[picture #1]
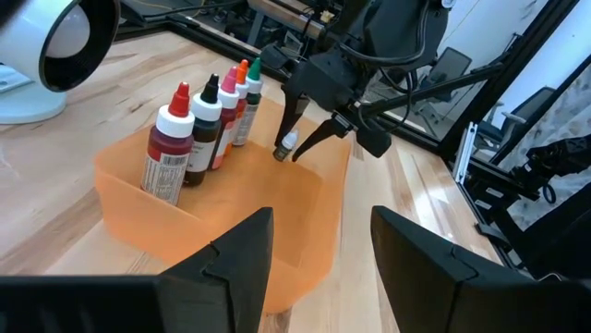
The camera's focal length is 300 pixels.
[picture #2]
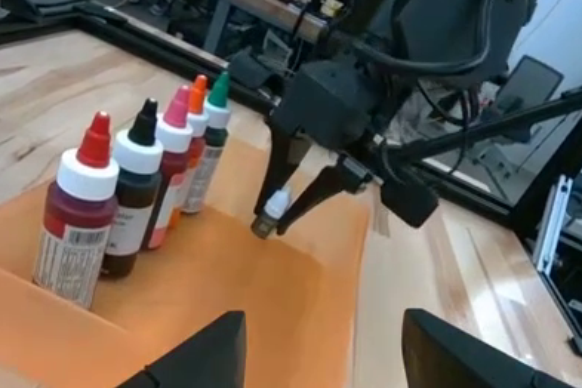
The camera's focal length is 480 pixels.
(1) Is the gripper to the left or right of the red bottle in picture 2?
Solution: right
